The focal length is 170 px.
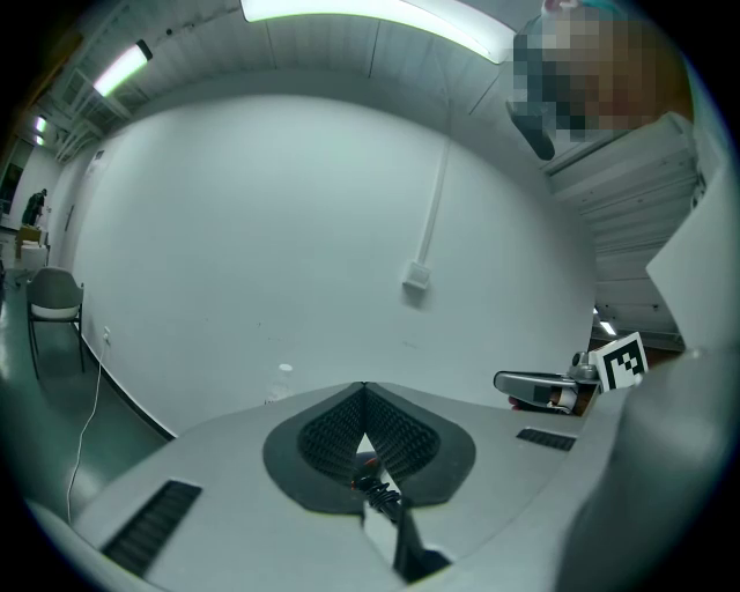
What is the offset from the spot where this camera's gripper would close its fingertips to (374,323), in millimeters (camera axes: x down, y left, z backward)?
(52, -10, -541)

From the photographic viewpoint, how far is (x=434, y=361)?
682mm

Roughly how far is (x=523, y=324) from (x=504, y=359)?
0.223 meters

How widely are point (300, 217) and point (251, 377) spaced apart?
662mm

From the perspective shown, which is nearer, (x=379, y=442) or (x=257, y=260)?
(x=379, y=442)

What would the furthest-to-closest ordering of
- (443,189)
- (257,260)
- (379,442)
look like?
(443,189) → (257,260) → (379,442)

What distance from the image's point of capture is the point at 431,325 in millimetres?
683

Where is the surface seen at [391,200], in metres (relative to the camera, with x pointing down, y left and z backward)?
(-0.397, -0.092, -0.673)

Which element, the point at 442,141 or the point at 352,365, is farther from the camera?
the point at 442,141

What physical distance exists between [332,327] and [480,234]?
0.796 m

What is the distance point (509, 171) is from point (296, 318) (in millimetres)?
1468

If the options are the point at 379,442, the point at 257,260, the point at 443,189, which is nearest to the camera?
the point at 379,442

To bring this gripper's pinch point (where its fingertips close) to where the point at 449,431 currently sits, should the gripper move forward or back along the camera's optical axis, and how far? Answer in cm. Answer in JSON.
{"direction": "back", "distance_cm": 5.6}

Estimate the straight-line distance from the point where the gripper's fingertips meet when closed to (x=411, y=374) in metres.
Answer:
0.639

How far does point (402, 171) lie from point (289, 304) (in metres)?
0.747

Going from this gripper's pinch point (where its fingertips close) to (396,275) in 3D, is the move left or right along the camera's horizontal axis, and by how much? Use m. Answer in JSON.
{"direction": "right", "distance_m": 0.095}

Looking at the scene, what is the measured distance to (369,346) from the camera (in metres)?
0.646

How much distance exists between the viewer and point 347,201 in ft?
2.123

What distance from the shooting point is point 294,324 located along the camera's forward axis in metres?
0.610

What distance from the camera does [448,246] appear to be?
0.703 meters

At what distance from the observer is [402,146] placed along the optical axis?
69.0cm

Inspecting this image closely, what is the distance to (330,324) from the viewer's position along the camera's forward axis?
0.628 metres

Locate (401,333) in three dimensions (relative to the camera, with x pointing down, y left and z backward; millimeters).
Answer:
(149, -126, -665)

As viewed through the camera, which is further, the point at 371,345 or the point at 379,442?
the point at 371,345

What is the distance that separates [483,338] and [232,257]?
1142 mm

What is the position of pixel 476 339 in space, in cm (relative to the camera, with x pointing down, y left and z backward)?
(20.3, -49.4, -71.5)

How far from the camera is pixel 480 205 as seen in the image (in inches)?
29.13
